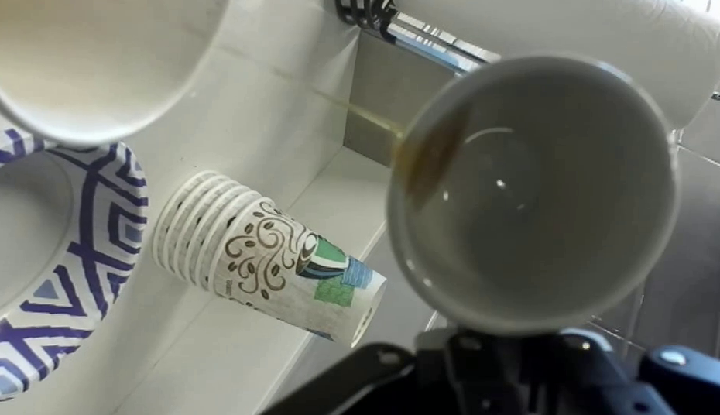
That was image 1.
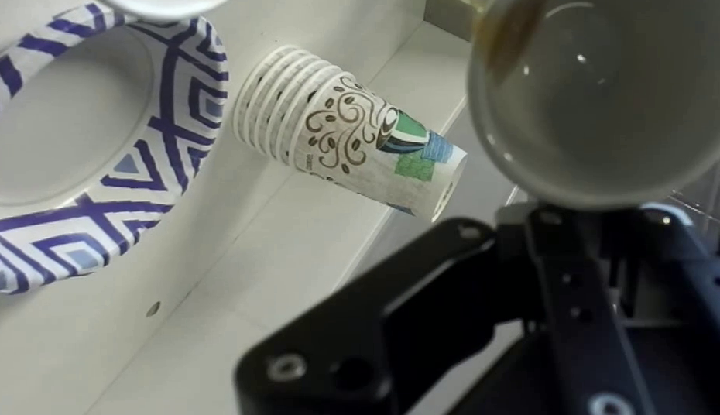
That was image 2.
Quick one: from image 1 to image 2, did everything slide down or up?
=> Up.
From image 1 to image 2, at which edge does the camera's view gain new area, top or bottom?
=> Bottom.
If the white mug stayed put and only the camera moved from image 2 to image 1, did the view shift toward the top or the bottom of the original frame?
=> The top.
